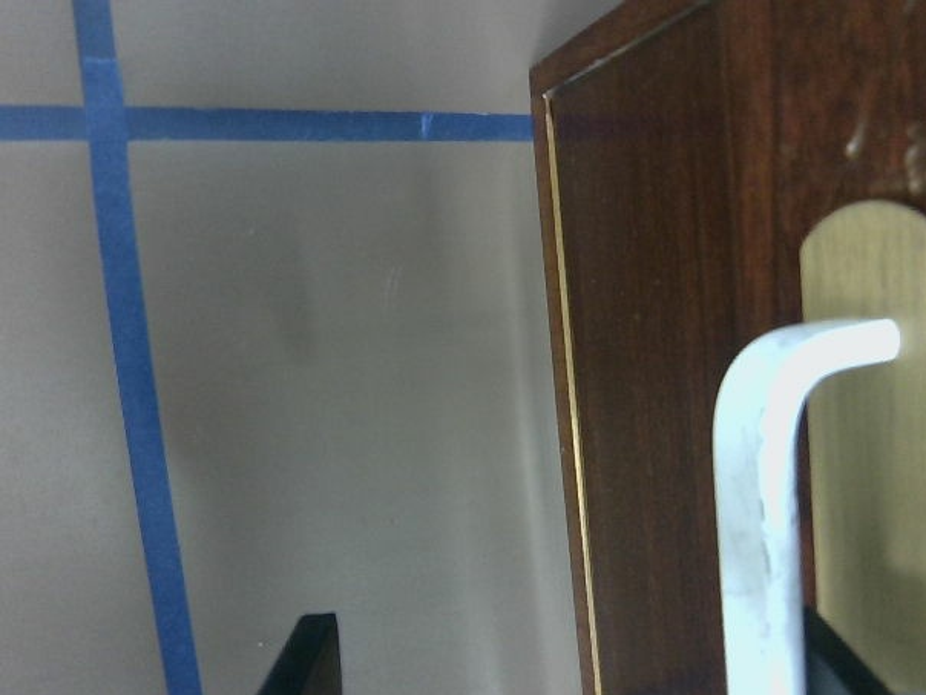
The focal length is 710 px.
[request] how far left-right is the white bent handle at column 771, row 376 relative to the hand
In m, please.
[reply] right: 0.038 m
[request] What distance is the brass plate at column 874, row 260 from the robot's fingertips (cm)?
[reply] 10.2 cm
